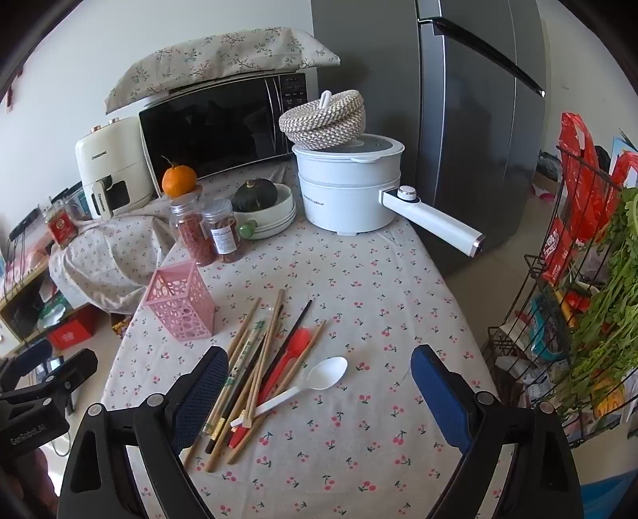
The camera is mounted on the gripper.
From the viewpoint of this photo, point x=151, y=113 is 37.5 cm away.
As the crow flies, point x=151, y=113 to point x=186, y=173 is 20.9 cm.
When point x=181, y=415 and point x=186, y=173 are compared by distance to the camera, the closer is point x=181, y=415.
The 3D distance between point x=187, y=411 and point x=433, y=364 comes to 9.3 cm.
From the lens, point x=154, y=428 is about 5.1 cm away.
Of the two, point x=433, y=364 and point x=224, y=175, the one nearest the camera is point x=433, y=364.
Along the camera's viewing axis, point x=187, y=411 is 6.7 cm out.
